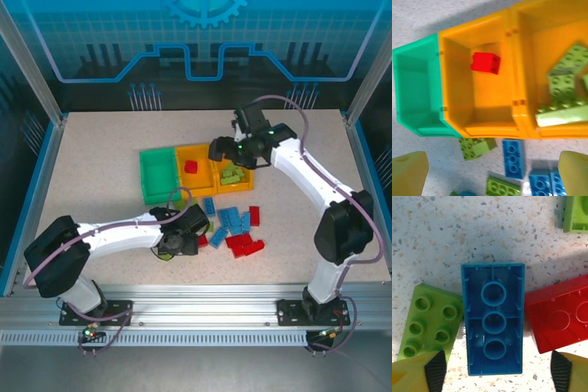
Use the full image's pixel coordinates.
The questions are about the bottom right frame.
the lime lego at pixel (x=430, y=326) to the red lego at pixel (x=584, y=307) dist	0.09m
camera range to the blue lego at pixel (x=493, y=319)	0.10m
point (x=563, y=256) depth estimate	0.11m
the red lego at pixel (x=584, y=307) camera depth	0.10m
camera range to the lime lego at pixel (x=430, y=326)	0.11m
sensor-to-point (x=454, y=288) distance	0.11m
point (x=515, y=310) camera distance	0.10m
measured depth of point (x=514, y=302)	0.10m
